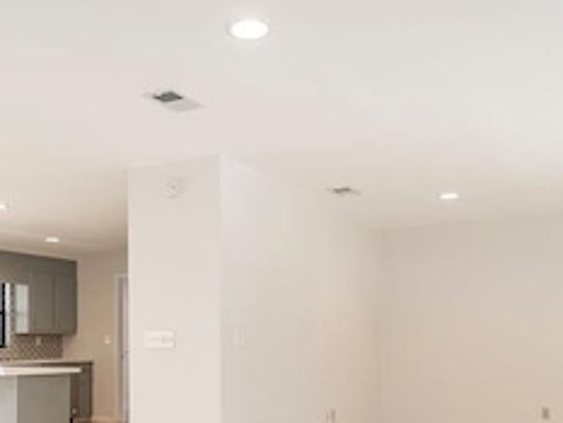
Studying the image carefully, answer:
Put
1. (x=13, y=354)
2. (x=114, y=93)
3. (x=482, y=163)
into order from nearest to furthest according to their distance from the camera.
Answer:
(x=114, y=93) → (x=482, y=163) → (x=13, y=354)

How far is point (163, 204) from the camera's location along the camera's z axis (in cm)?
482

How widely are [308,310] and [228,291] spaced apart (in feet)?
4.27

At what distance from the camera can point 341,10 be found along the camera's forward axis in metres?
2.69

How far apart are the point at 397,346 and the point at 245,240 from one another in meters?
3.10

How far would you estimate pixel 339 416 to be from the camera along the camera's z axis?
20.4 feet

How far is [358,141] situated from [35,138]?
6.28 ft

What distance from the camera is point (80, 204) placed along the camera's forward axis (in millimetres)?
6201

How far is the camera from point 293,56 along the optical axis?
3086mm

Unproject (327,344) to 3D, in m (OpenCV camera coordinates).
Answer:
(0.39, 1.18, 6.07)

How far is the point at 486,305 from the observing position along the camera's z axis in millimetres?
6953

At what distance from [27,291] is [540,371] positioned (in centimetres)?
640

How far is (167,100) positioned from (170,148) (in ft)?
2.97

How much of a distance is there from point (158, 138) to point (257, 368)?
1727mm

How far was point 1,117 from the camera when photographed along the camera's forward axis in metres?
3.83

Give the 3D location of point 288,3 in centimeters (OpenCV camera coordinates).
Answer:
(2, -70, 262)

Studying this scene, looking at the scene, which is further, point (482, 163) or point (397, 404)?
point (397, 404)

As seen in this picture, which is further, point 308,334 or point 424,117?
point 308,334

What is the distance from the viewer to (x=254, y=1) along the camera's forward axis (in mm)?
2598

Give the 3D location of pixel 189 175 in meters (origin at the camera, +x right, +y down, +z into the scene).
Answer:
(-0.61, -0.21, 4.75)

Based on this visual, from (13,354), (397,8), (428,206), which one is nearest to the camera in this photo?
(397,8)

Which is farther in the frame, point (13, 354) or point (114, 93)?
point (13, 354)

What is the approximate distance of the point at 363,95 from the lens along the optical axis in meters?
3.56
